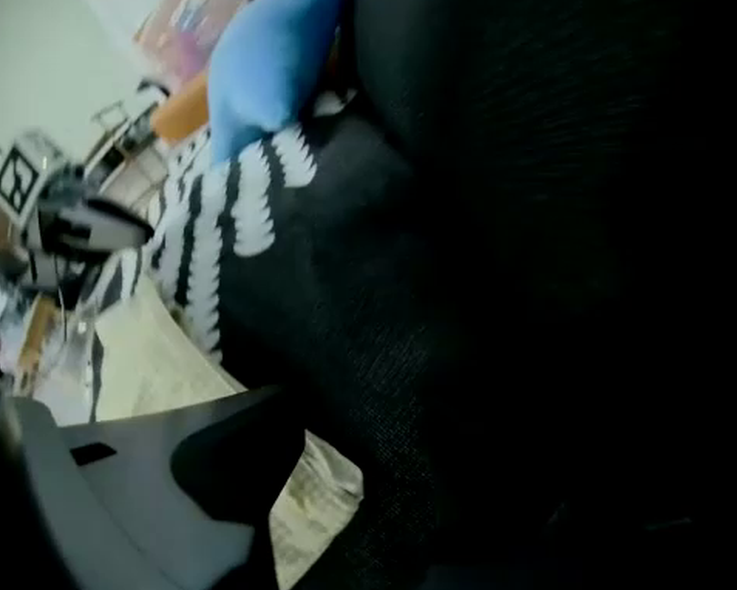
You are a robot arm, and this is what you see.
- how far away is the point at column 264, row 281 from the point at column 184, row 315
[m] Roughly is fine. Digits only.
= 0.10
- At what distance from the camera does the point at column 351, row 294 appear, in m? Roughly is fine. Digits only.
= 0.15
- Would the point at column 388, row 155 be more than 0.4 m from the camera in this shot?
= No.
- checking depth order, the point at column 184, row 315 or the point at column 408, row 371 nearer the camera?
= point at column 408, row 371
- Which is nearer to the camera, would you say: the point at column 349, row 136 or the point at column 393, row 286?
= point at column 393, row 286
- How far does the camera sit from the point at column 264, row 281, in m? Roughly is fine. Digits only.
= 0.18
